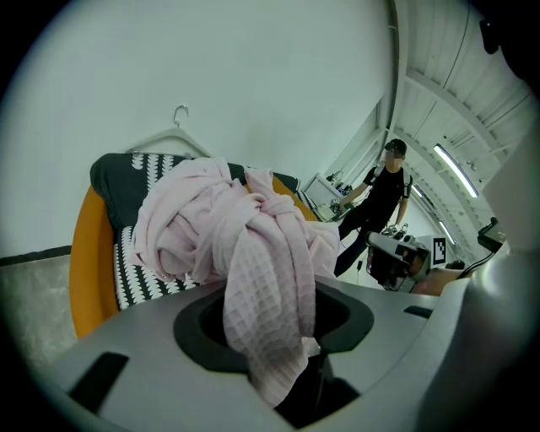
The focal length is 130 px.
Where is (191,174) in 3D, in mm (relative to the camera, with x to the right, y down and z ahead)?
(-74, -40, 105)

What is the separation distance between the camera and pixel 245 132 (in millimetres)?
580

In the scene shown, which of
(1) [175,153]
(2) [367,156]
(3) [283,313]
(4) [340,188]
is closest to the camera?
(3) [283,313]

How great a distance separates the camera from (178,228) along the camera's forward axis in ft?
0.314

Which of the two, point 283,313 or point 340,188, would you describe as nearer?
point 283,313

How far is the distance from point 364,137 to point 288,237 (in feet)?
10.449

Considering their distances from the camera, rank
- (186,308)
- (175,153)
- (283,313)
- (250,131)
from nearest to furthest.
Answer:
(186,308), (283,313), (175,153), (250,131)

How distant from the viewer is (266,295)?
7.1cm

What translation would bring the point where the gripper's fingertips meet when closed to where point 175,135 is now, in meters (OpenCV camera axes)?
(-0.377, -0.370, 0.270)

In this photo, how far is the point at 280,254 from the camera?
0.278 feet

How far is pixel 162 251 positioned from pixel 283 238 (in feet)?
0.353

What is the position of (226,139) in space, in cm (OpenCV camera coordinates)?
(-21.5, -37.8, 55.2)

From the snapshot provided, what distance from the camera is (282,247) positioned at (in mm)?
86

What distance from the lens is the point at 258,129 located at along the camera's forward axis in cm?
61.3

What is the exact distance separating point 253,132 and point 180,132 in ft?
1.207

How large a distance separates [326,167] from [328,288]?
1.755m

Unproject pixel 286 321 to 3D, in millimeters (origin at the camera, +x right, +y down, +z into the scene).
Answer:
(10, 68, 69)

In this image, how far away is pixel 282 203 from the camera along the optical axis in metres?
0.099

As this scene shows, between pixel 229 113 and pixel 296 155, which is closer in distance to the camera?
pixel 229 113

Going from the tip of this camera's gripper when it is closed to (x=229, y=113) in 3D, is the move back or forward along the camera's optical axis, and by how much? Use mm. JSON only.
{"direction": "forward", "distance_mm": 348}

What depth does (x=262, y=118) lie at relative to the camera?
57.1 cm

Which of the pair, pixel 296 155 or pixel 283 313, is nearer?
pixel 283 313

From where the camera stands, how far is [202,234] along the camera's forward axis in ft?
0.297

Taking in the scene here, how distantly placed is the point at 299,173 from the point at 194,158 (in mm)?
992

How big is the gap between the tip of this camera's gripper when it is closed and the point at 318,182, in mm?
1612

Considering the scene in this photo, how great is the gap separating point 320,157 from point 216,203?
1424mm

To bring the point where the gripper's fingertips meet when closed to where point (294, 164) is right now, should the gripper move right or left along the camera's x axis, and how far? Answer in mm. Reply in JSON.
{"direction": "right", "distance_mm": 209}
